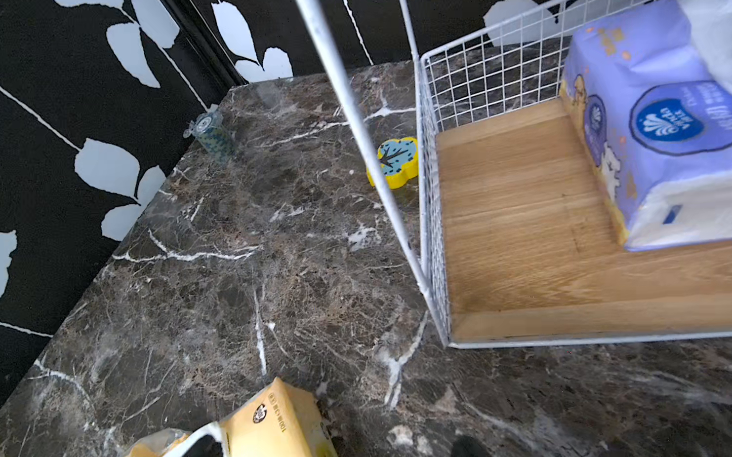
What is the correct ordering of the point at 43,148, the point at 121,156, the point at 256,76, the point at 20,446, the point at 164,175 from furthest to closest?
the point at 256,76 → the point at 164,175 → the point at 121,156 → the point at 43,148 → the point at 20,446

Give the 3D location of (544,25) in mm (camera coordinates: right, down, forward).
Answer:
(184, -196, 392)

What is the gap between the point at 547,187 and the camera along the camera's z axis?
10.18 inches

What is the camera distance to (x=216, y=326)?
1.029 feet

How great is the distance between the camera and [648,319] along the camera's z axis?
0.634ft

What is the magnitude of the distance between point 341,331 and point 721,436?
21.2cm

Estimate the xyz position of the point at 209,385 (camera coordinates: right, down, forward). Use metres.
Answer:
(-0.143, 0.134, 0.278)

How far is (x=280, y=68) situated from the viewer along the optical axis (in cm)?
58.3

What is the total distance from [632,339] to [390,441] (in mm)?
151

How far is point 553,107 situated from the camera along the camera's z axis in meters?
0.30

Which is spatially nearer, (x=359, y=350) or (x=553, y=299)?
(x=553, y=299)

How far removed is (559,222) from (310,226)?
0.703 ft

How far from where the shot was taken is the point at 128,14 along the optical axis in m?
0.49

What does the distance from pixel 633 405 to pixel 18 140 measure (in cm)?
65.9

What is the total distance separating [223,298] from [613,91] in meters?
0.34

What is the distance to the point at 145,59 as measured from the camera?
516mm

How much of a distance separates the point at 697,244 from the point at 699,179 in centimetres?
6.3

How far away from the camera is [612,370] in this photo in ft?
0.65

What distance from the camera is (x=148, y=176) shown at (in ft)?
1.76

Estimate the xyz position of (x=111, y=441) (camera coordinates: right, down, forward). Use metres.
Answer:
(-0.246, 0.193, 0.280)

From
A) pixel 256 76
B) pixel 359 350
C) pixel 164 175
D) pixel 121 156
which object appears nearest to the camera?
pixel 359 350

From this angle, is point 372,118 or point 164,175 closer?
point 372,118

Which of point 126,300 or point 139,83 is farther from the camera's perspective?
point 139,83
